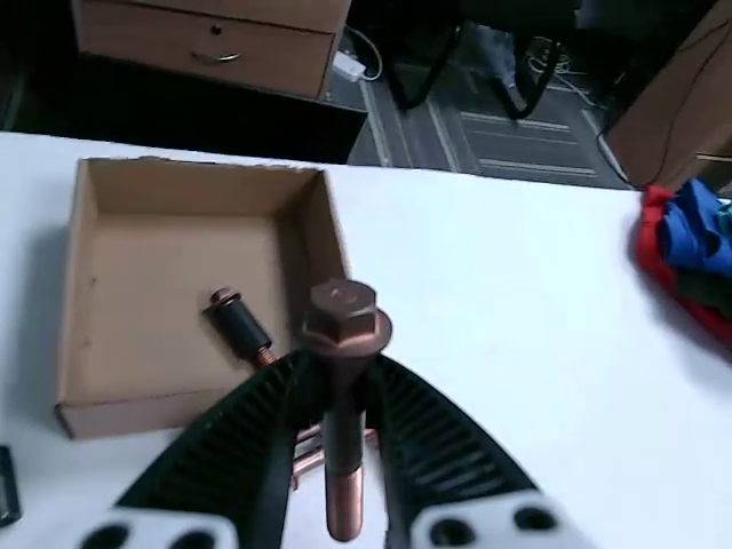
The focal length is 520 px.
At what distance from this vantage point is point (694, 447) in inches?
15.54

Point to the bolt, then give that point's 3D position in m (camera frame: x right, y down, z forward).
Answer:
[343,378], at (-0.006, 0.025, 0.124)

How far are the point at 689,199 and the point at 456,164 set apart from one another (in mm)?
1430

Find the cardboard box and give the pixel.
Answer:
(195, 191)

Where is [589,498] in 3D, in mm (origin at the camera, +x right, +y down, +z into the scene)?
(148, 150, 344)

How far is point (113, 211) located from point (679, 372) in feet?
1.536

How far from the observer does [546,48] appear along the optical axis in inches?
99.49

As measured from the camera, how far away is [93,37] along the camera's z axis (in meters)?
1.182

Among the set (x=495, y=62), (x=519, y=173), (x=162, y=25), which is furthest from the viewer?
(x=495, y=62)

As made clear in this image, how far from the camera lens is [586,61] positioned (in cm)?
266.0

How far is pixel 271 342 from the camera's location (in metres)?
0.337

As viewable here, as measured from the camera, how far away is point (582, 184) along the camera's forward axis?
2029 millimetres

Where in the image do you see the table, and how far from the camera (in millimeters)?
[516,343], 407 millimeters

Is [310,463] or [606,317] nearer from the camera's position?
[310,463]

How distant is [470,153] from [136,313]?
176.7 centimetres

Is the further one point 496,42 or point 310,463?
point 496,42

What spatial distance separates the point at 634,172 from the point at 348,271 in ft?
6.897

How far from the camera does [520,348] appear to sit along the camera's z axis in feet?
1.332

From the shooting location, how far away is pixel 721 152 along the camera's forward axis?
71.59 inches

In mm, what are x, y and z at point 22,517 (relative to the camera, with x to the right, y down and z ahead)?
(-170, 121, 253)
